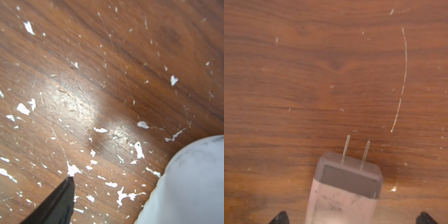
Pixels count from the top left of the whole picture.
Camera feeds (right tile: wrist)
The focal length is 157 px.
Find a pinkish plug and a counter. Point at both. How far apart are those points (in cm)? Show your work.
Pinkish plug: pixel (343, 197), depth ≈ 9.3 cm
Counter: pixel (344, 47), depth ≈ 11.9 cm
Gap across the image ≈ 9.4 cm
Depth gap = 11.9 - 9.3 = 2.6 cm
Distance = √(gap across the image² + depth gap²) = √(9.4² + 2.6²) = 9.8 cm
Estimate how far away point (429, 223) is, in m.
0.08
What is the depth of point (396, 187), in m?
0.11
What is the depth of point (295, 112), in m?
0.12
